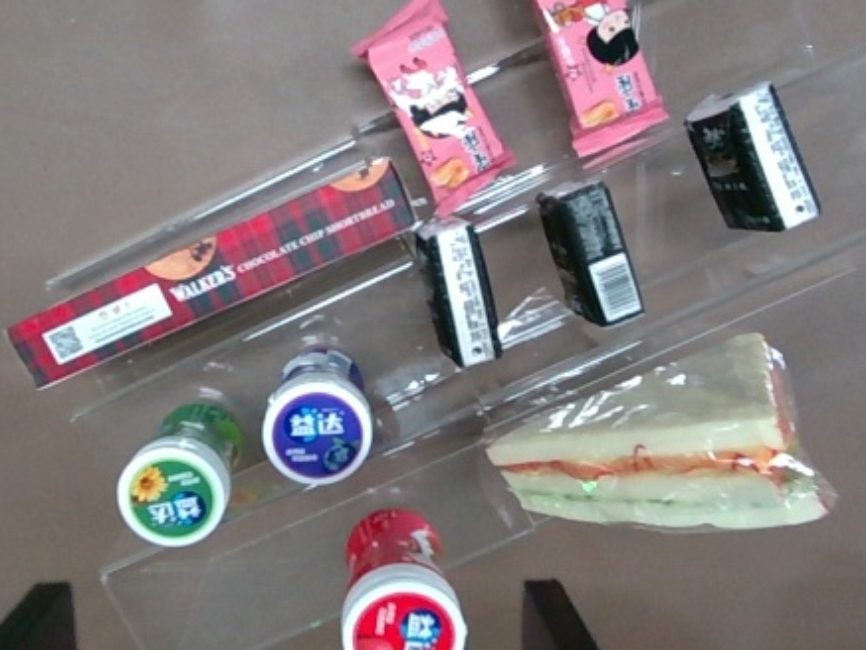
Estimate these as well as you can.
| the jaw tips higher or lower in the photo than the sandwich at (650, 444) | lower |
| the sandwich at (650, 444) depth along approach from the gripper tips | 17.9 cm |
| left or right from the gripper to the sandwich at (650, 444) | right |
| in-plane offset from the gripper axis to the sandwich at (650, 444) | right 14.0 cm, down 2.2 cm |
